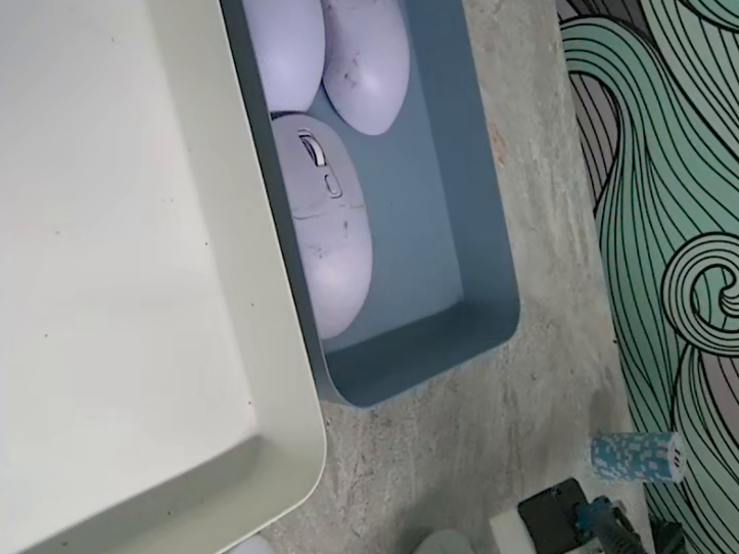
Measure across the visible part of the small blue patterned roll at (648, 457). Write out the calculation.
Real span ≈ 7.5 cm
Edge pixels: (591, 457), (683, 457)
Span in pixels = 683 - 591 = 92 px
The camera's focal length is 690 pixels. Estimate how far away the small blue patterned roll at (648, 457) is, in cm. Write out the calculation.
Depth = focal length × real span / span in pixels = 690 × 7.5 / 92 = 56.2 cm
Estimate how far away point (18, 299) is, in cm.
27.0
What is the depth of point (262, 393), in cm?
34.1
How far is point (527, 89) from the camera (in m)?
0.58
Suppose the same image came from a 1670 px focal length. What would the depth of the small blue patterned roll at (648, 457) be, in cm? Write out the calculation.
Depth = focal length × real span / span in pixels = 1670 × 7.5 / 92 = 136.1 cm
